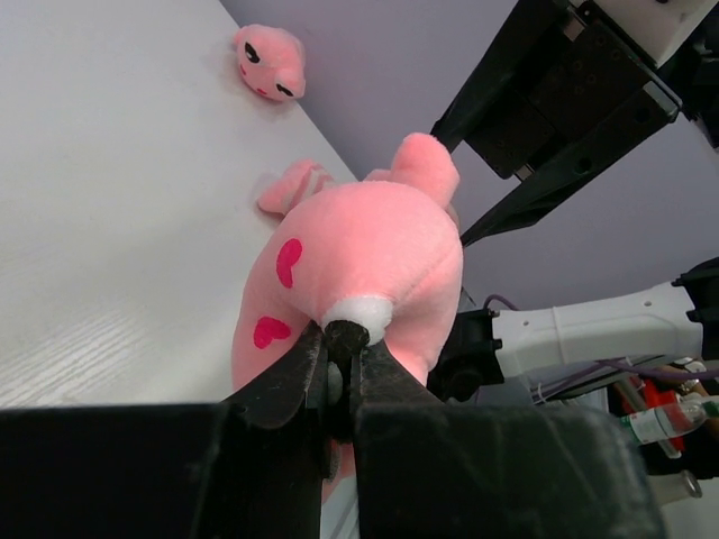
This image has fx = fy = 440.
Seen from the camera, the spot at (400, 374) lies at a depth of 0.093 metres.
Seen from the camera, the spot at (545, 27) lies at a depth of 0.210 metres.
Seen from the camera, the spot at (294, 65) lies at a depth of 0.645 metres.
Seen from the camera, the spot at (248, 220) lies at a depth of 0.532 metres.
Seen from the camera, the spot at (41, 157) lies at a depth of 0.388 metres.
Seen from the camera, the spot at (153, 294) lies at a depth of 0.400 metres.
